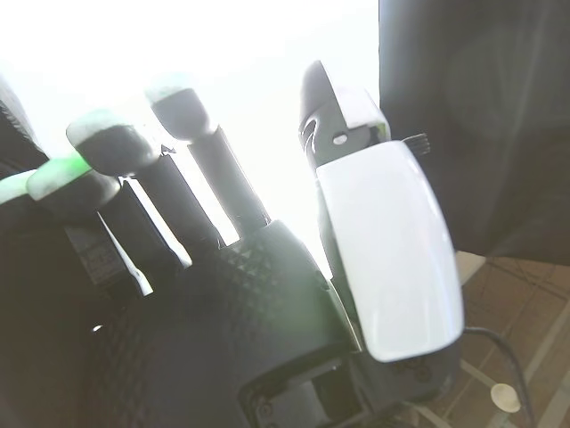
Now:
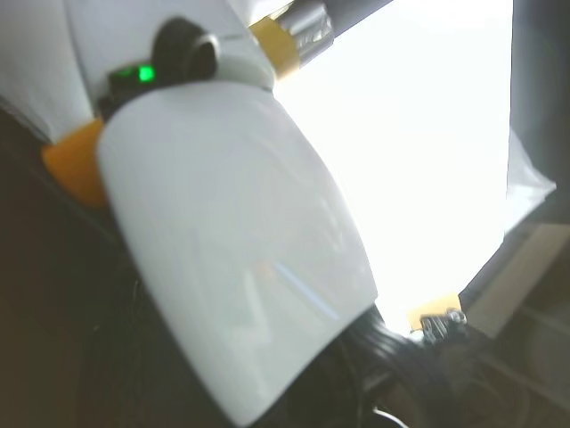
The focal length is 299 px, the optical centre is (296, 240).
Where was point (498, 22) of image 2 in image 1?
[364, 37]
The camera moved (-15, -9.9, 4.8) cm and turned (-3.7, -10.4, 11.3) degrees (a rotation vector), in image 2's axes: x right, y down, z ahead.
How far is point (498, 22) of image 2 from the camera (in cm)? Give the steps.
Same point in image 1: (364, 37)
Lens distortion: too large to triangulate
Depth ~ 39.4 cm
